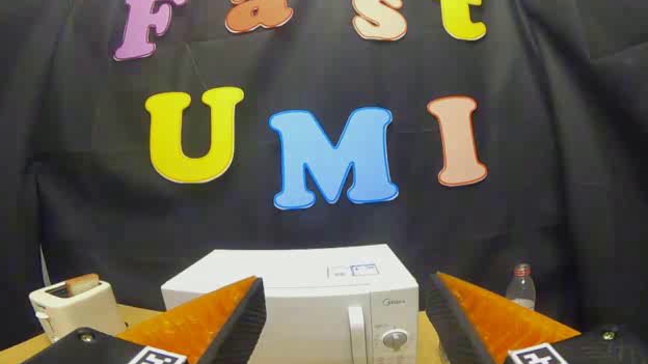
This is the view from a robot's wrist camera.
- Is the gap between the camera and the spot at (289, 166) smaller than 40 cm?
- No.
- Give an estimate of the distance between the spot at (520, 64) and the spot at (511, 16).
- Around 21.9 cm.
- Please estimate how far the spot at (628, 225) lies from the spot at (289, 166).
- Around 89.1 cm.
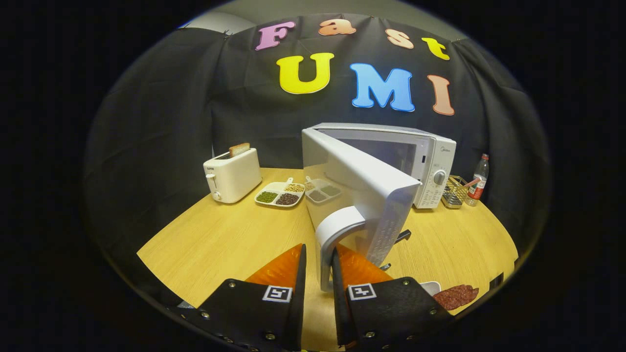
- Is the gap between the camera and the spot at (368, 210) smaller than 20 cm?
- Yes.
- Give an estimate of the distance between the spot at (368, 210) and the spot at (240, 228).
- Around 37.9 cm.
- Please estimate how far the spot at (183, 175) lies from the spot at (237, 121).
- Around 46.9 cm.
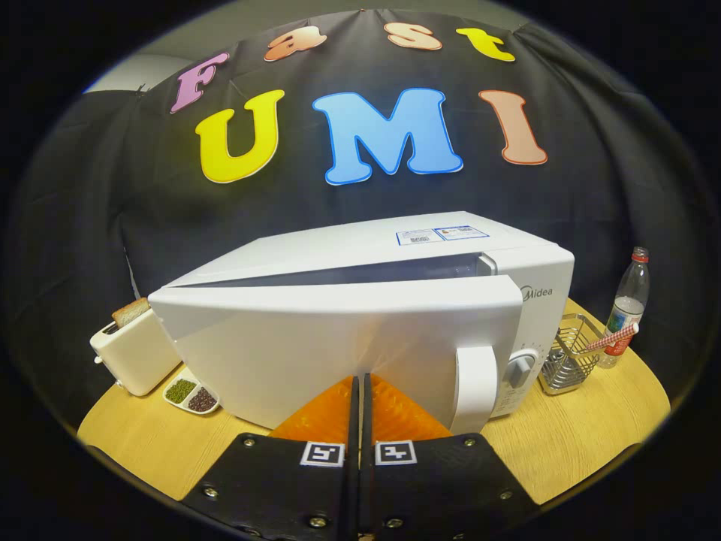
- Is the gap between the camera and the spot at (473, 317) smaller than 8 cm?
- No.
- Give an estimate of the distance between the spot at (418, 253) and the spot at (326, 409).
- Around 12.2 cm.
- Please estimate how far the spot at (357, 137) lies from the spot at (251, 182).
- Around 30.9 cm.
